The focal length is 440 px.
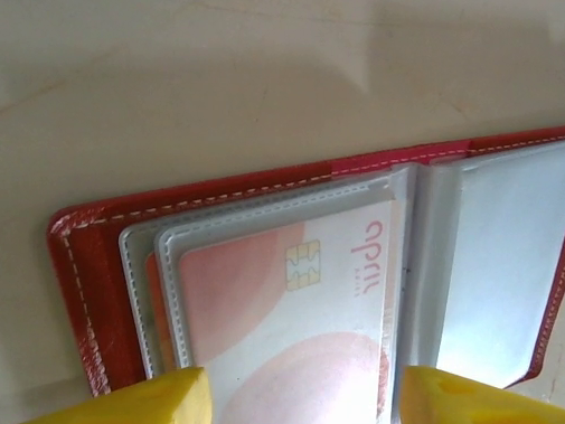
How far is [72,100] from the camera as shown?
2.98 inches

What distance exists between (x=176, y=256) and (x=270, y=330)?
3.0cm

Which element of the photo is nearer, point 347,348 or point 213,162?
point 213,162

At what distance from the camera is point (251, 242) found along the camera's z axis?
9.0cm

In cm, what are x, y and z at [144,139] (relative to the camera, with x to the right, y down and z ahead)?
(-2.6, -1.3, 8.3)

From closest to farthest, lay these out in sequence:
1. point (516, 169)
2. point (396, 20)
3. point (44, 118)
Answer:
1. point (44, 118)
2. point (396, 20)
3. point (516, 169)

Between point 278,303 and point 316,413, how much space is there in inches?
1.60

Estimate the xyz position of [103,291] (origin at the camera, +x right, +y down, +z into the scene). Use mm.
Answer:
(-36, 16, 88)

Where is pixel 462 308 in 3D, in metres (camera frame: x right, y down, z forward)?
(0.054, 0.029, 0.129)

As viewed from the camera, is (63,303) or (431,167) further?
(431,167)

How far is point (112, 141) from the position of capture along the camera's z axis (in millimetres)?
81

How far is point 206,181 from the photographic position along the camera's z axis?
9.1cm

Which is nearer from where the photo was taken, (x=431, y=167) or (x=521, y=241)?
(x=431, y=167)

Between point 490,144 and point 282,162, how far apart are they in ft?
0.207

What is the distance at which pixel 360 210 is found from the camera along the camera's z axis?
100 mm

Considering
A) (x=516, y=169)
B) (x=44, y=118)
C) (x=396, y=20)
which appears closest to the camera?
(x=44, y=118)

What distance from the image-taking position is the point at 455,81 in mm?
109

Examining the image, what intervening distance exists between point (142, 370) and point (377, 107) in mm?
80

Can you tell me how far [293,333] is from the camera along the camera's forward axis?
0.104m

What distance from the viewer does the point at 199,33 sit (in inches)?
3.17

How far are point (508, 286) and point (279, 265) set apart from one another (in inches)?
3.27

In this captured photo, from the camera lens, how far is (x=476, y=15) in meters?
0.104
